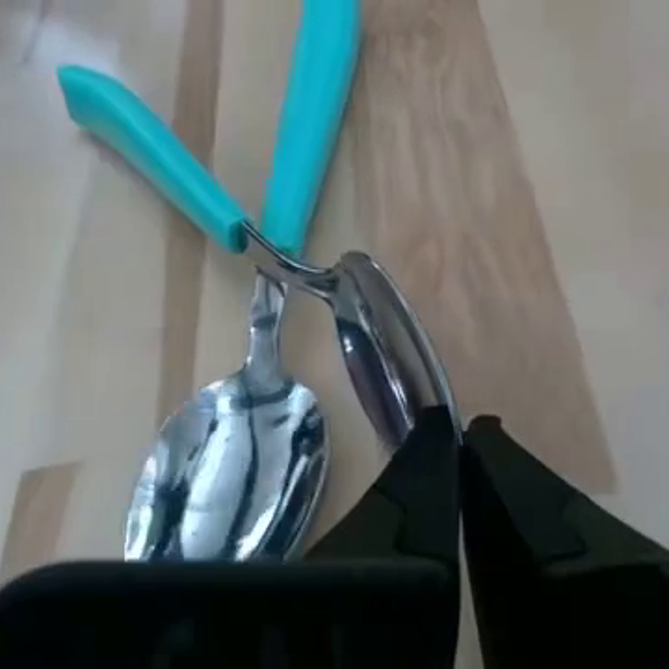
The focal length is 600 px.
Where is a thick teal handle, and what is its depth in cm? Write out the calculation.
Location: (314, 90)
Endpoints: (281, 118), (337, 130)
Size in pixels = sqrt((337 - 281)^2 + (130 - 118)^2) = 57 px
Actual size: about 1.4 cm
Distance = focal length * actual size / size in pixels = 600 * 1.4 / 57 = 14.7 cm
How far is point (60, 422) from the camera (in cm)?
13.0
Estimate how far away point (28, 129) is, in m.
0.18
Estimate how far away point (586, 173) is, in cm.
13.6
